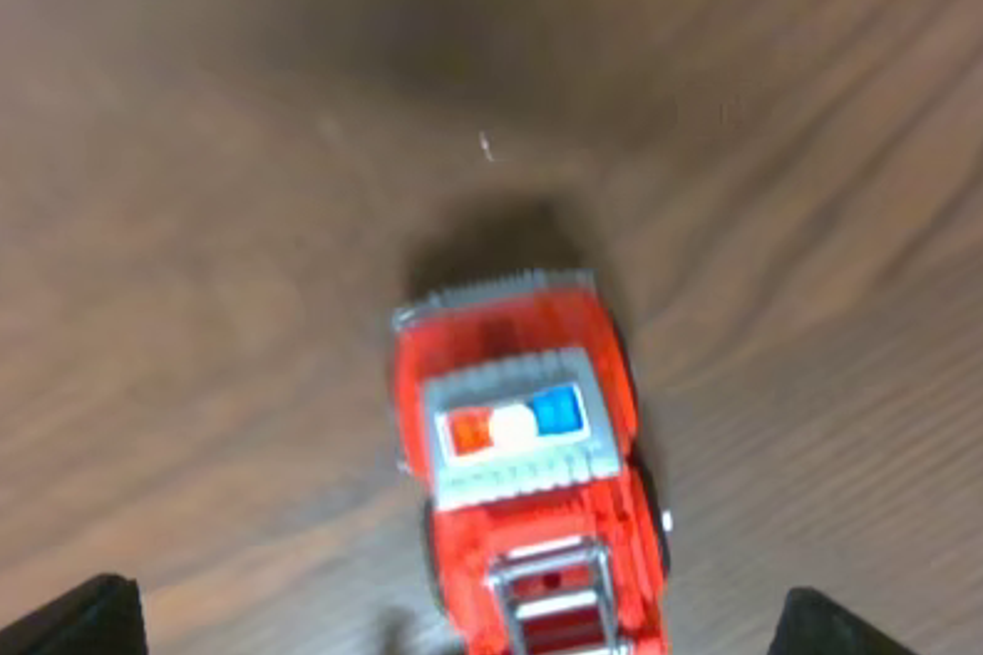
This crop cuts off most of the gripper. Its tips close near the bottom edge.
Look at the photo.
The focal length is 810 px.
(1) Please report the left/right offset of the red truck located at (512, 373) from the gripper. Use cm. Just the number. Use signs: + is right.
Solution: +1.4
(2) How far should I advance the hand so its fingertips are level with the red truck? Use cm. Just the number.
Solution: 8.3
